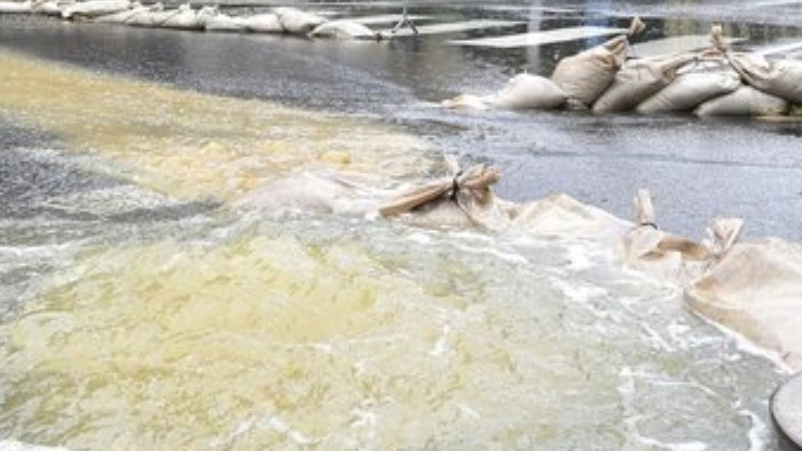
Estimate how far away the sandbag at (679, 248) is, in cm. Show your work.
Endpoints: (633, 206), (741, 238)
Real span ≈ 32.1 cm
Span in pixels = sqrt((741 - 633)^2 + (238 - 206)^2) = 113 px
Focal length ≈ 1360 px
Distance = focal length * real span / span in pixels = 1360 * 32.1 / 113 = 386.3 cm
